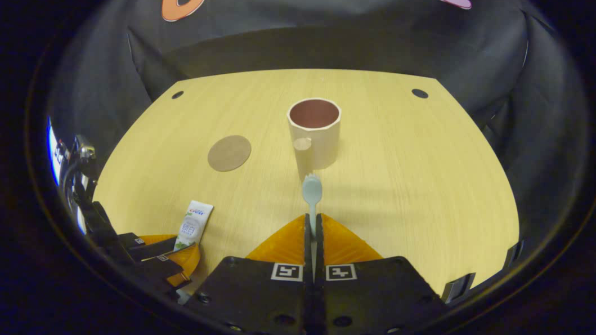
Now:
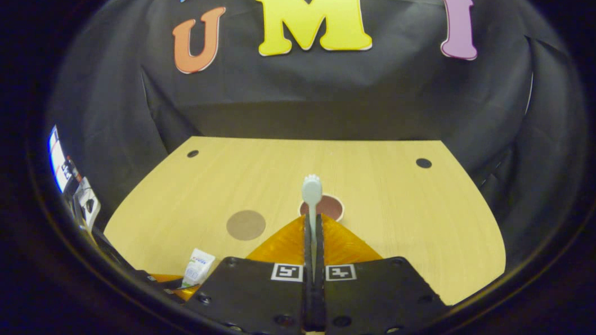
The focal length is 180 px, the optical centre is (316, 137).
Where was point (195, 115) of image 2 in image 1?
[180, 58]
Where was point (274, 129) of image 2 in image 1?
[263, 60]
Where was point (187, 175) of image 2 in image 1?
[172, 114]
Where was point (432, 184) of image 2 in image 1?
[431, 113]
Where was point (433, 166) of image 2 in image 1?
[430, 98]
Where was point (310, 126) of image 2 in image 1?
[300, 55]
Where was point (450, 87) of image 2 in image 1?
[445, 28]
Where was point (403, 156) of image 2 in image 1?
[398, 84]
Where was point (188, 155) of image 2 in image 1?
[172, 97]
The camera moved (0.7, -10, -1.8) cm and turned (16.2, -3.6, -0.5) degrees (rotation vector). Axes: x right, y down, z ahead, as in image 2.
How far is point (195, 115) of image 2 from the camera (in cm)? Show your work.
Same point in image 1: (180, 58)
Lens distortion: too large to triangulate
Depth ≈ 64.0 cm
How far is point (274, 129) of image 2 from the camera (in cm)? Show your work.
Same point in image 1: (263, 60)
Lens distortion: too large to triangulate
Depth ≈ 64.6 cm
